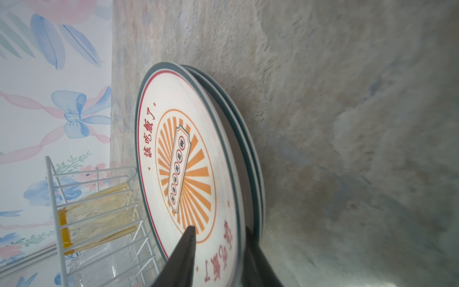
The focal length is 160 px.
From the tips of the fingers, how far forward along the approach axis is the plate @ <190, 186>? Approx. 4.8 cm.
How much do the fingers need to go left or right to get in line with the plate @ <190, 186>? Should be 2.2 cm to the left.
